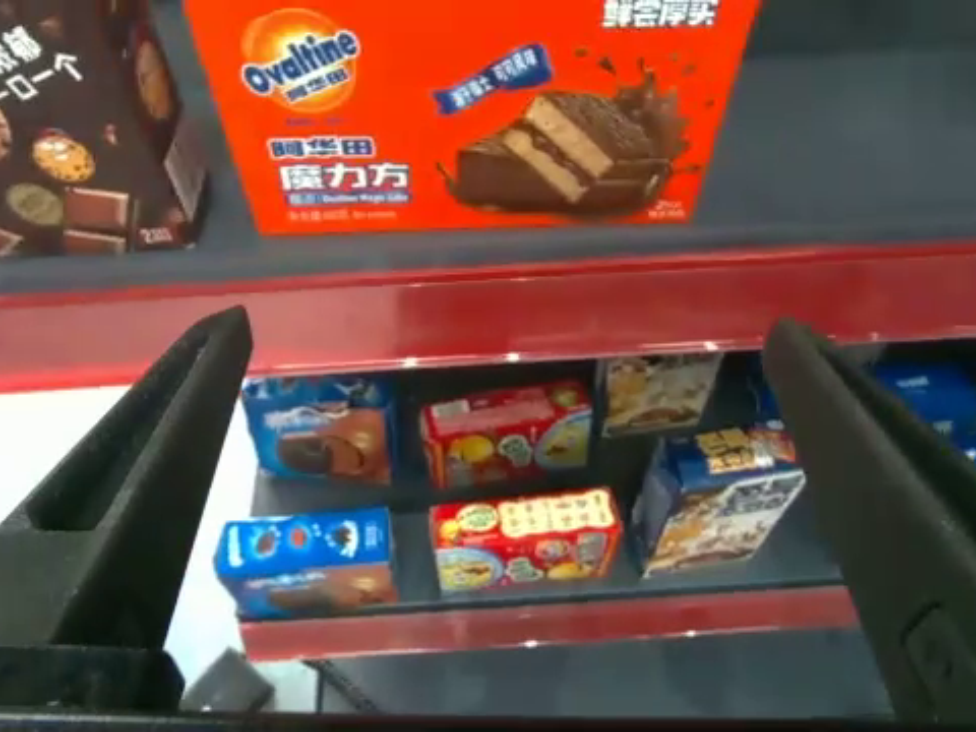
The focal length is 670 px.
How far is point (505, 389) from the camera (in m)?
0.535
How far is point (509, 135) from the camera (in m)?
0.212
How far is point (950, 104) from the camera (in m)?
0.289
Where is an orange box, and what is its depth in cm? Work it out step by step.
Location: (474, 112)
Endpoints: (222, 117), (720, 117)
Apparent span = 720 − 222 = 498 px
Actual span ≈ 15.6 cm
Depth = focal length × actual span ÷ apparent span = 670 × 15.6 ÷ 498 = 21.0 cm
